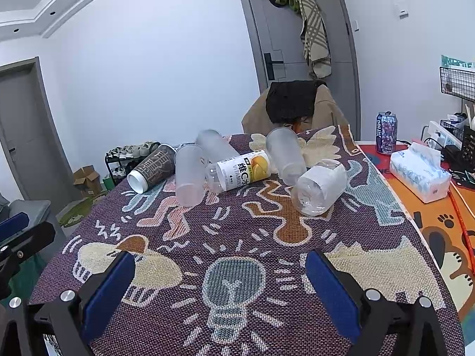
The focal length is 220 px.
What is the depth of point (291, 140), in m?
0.47
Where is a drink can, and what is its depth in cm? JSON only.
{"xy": [386, 132], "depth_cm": 43.3}
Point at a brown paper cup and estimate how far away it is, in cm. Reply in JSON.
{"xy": [151, 167], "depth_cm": 52.3}
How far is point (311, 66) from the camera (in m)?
1.39
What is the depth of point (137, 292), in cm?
26.0
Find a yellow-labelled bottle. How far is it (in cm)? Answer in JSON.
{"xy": [239, 171], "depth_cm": 42.7}
